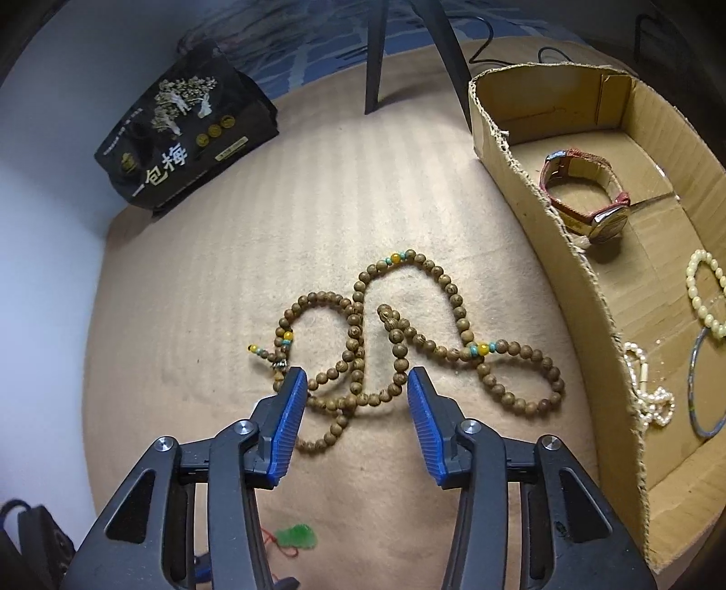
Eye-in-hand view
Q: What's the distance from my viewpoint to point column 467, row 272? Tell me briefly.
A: Approximately 14.5 cm.
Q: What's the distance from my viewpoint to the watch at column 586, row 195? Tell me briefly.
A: Approximately 12.0 cm.
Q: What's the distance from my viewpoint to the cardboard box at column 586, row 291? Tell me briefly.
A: Approximately 7.1 cm.
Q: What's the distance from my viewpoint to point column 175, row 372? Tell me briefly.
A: Approximately 20.7 cm.
